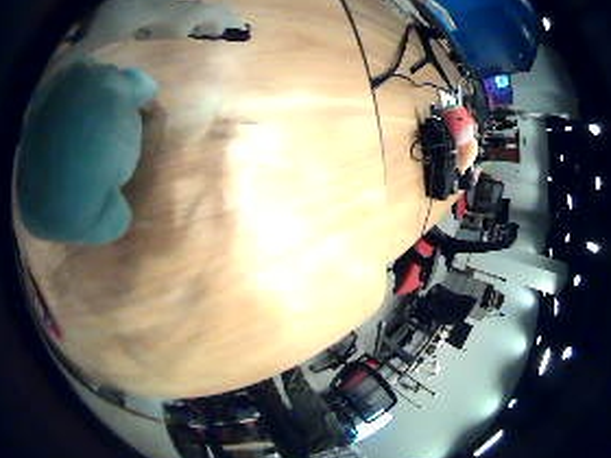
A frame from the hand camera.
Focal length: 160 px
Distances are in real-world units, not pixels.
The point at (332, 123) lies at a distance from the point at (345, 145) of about 2.6 cm.
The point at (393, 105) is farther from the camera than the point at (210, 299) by 9.2 cm.
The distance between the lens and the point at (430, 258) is 69.8 cm.
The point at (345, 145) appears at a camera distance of 14.5 cm.
